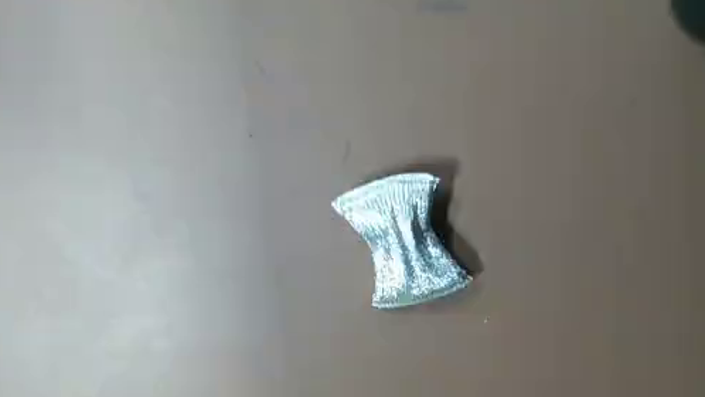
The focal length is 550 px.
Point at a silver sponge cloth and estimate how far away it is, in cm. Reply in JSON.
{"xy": [401, 240], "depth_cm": 47.7}
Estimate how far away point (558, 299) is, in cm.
50.9
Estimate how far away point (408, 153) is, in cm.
47.8
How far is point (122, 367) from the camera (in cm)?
54.6
